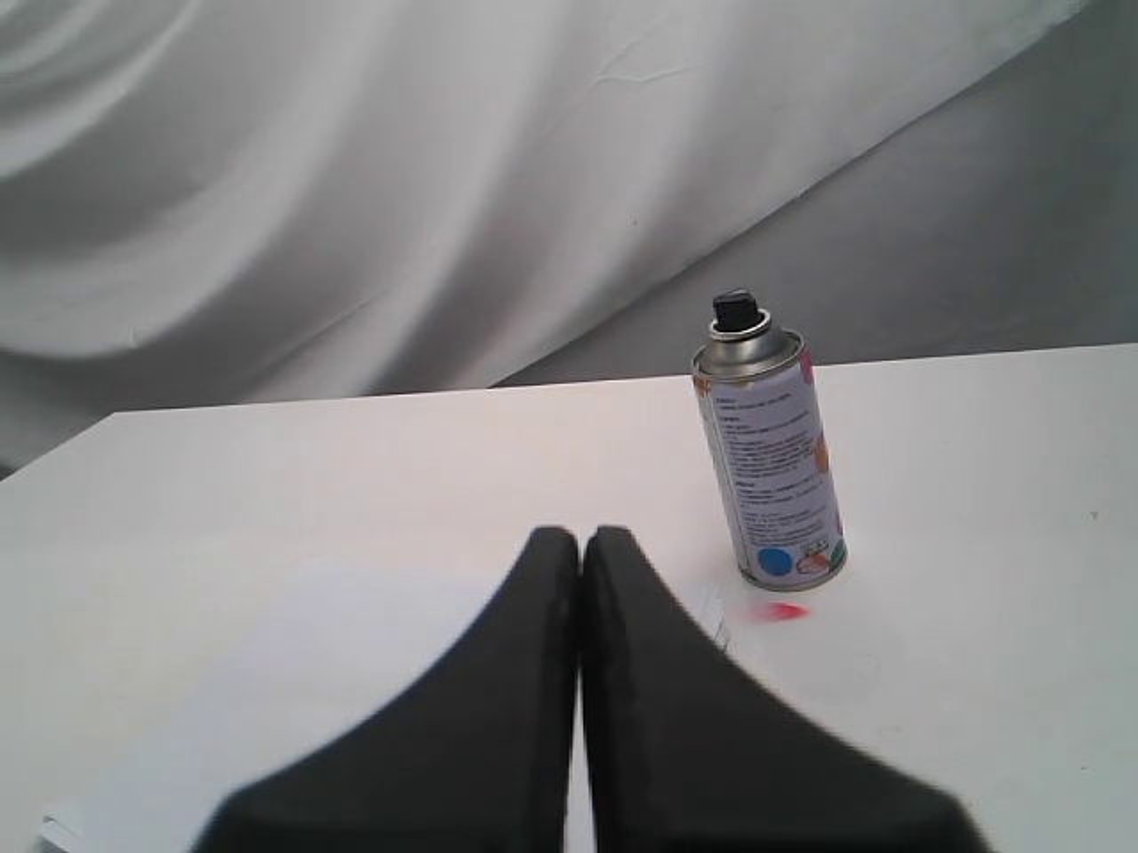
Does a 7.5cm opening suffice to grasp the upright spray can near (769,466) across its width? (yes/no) yes
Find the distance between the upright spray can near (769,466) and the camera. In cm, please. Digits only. 44.6
